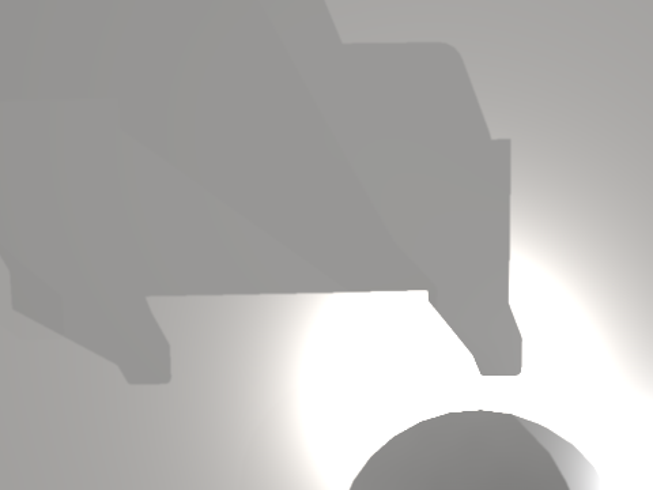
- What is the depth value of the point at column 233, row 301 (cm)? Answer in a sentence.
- The point at column 233, row 301 sits about 17.7 cm away.
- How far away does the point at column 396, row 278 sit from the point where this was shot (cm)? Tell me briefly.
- 17.5 cm, roughly.
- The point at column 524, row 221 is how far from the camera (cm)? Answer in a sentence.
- That's 17.3 cm.
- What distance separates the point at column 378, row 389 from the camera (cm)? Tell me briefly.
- 17.9 cm from the camera.
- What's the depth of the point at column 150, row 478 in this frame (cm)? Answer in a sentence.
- That's 18.3 cm.
